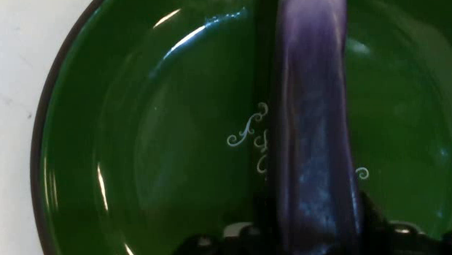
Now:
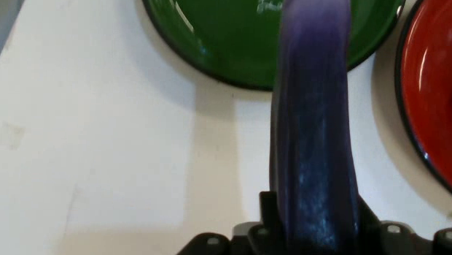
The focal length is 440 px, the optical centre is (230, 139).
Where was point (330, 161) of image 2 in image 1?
moved
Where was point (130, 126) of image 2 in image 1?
out of view
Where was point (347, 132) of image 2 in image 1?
moved
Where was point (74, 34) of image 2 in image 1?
out of view
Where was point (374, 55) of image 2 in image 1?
out of view
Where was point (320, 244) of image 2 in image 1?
moved
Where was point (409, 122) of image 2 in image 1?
out of view
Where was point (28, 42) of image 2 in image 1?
out of view
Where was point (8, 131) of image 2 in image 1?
out of view
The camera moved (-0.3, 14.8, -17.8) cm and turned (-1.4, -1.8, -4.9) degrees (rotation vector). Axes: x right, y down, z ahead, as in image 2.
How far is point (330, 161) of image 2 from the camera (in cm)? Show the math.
Same point in image 1: it moved, so can't triangulate
Depth by eye: about 14.7 cm
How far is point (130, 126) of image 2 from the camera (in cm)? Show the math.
Same point in image 1: out of view, so can't triangulate
Depth by eye: about 37.5 cm
